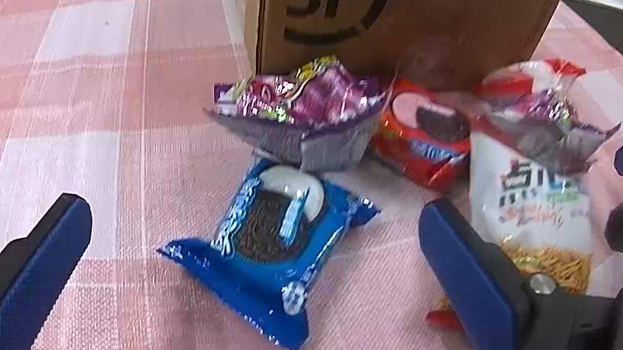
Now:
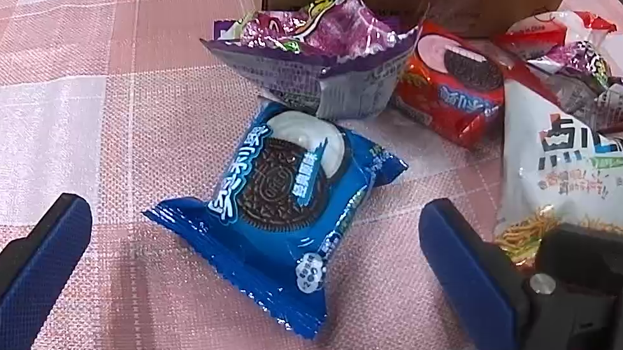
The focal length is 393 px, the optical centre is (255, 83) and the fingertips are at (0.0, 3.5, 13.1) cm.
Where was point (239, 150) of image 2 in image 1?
[235, 198]
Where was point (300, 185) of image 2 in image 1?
[286, 228]
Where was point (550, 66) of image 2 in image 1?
[513, 117]
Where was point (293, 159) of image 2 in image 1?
[280, 206]
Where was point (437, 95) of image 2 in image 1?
[408, 148]
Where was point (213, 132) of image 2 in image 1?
[214, 183]
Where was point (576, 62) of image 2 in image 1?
[539, 111]
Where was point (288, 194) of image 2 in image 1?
[276, 234]
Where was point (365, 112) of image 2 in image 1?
[343, 165]
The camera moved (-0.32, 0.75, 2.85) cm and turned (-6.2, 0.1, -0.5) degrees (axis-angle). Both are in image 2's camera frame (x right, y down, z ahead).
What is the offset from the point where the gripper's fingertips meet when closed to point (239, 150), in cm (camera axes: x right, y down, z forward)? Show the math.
Match in image 1: (235, 198)
Lens distortion: small
With the camera's turn undone = (235, 198) rotated by (6.2, -0.1, 0.5) degrees = (234, 153)
Disparity in x = 234 - 239 = -5 px, too small to triangulate
Depth by eye ≈ 13.7 cm
Right of the camera = (x - centre x) × depth / focal length = (239 - 255) × 13.7 / 393 = -0.6 cm
Down from the camera = (y - centre y) × depth / focal length = (150 - 83) × 13.7 / 393 = 2.3 cm
Offset = (right, down, depth) - fingertips = (-0.6, 2.3, 13.7) - (0.0, 3.5, 13.1) = (-0.6, -1.2, 0.6) cm
Between the fingers? maybe
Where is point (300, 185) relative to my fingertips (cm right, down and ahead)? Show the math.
Match in image 1: (286, 228)
Lens distortion: small
With the camera's turn undone = (286, 228) rotated by (6.2, -0.1, 0.5) degrees = (283, 182)
Disparity in x = 283 - 300 = -17 px
Pixels from centre = 283 - 255 = 28 px
Depth = (focal length × move right - pixels from centre × move ahead) / disparity = (393 × (-0.32) - 28 × 2.85) / (-17) = (-125.76 - 79.8) / (-17) = -205.56 / (-17) = 12.1 cm
Right of the camera ≈ 1.4 cm
Down from the camera ≈ 3.3 cm
Offset = (right, down, depth) - fingertips = (1.4, 3.3, 12.1) - (0.0, 3.5, 13.1) = (1.4, -0.2, -1.0) cm
Between the fingers? yes
